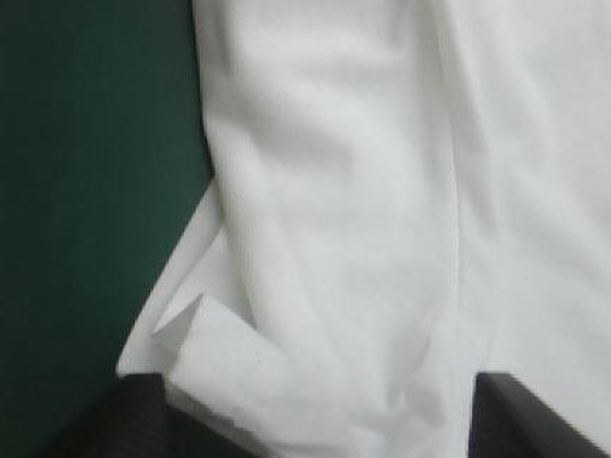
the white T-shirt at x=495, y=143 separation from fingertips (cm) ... 12.0
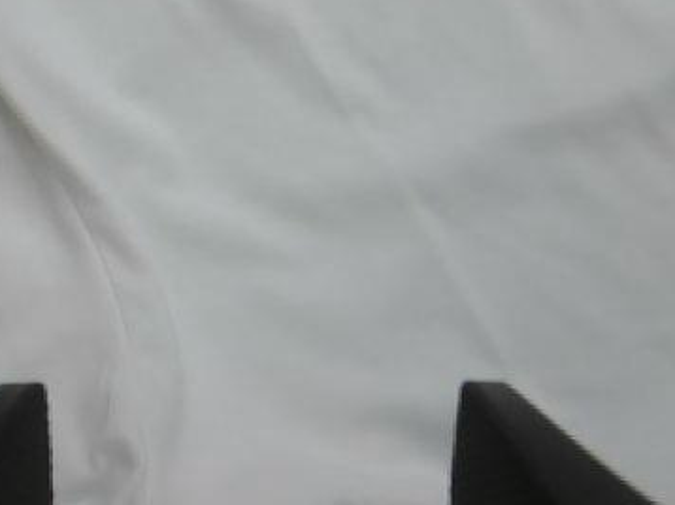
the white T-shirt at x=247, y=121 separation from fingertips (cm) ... 18.8
